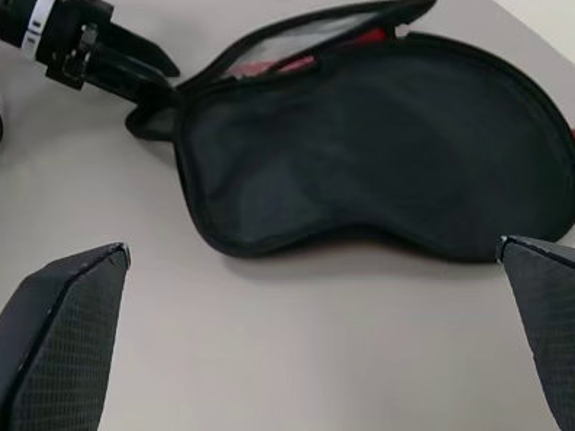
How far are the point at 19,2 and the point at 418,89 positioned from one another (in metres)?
0.285

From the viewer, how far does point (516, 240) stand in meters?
0.106

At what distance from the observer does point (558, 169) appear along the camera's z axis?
39.1 centimetres

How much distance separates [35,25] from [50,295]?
0.360 meters

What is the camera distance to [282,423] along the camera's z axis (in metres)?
0.258

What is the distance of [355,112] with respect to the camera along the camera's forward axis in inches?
15.58

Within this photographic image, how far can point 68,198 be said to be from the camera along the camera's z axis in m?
0.362

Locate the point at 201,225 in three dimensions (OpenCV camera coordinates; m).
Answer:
(-0.050, 0.006, 0.330)

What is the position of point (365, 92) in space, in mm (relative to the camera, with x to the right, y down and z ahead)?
(55, -87, 409)

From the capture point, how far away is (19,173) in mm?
375

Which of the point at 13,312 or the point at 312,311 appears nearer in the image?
the point at 13,312

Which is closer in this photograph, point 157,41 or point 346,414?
point 346,414

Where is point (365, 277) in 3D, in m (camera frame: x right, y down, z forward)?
(0.043, 0.035, 0.326)

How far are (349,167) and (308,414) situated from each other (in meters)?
0.161

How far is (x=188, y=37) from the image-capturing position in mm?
502

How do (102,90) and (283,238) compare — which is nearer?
(283,238)

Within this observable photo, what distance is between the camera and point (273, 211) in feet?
1.107

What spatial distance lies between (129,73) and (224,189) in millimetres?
129

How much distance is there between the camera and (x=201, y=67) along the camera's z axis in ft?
1.553

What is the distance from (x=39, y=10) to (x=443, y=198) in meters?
0.292

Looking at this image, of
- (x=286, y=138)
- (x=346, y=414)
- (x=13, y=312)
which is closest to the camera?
(x=13, y=312)

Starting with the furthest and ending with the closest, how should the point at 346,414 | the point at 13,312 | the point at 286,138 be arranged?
the point at 286,138, the point at 346,414, the point at 13,312

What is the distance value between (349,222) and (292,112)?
96 millimetres
